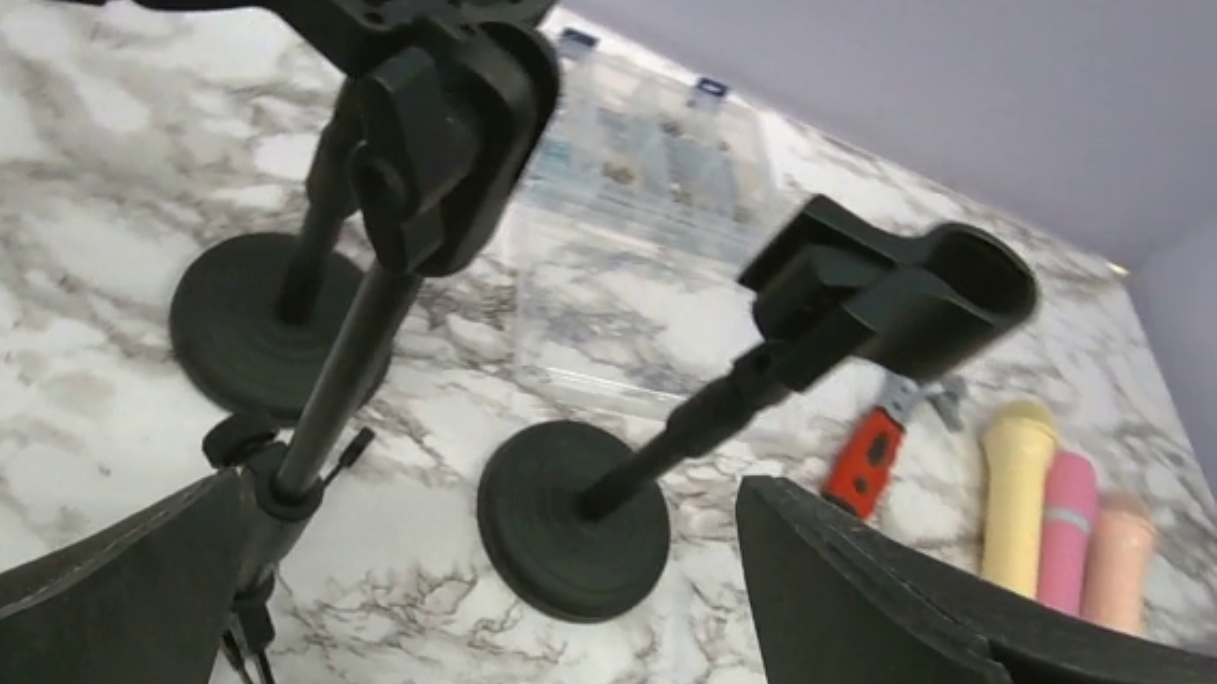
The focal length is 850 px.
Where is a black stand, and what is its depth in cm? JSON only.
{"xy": [568, 502], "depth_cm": 43.4}
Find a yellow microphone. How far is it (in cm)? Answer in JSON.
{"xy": [1024, 437], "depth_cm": 60.5}
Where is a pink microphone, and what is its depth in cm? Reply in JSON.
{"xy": [1071, 485], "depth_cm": 60.2}
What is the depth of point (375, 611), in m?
0.384
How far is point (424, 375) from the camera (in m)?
0.456
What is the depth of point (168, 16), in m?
0.498
